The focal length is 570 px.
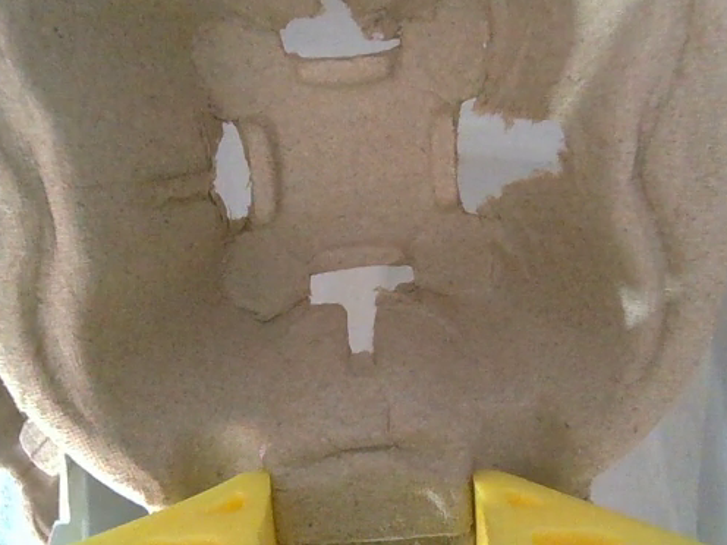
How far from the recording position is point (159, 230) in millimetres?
97

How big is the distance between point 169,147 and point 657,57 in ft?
0.250

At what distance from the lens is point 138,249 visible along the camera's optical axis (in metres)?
0.093

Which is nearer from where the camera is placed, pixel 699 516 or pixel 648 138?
pixel 648 138

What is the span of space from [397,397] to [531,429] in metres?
0.022

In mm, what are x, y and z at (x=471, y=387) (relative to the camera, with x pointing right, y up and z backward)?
(18, -20, -97)

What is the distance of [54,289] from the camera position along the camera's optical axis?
0.269ft

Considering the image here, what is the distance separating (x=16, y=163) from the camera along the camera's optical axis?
7.8 cm

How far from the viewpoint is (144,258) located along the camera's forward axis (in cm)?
9.4

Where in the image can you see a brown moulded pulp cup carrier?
[339,211]

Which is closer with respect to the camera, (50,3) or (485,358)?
(50,3)

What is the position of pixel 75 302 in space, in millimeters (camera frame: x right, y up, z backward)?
(-42, -4, -83)

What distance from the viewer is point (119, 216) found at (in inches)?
3.50

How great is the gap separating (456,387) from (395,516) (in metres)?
0.023

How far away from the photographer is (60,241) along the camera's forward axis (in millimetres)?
81

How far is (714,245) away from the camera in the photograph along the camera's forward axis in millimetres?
77

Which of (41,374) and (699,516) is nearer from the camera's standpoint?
(41,374)

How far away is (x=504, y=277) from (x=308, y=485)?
0.055m
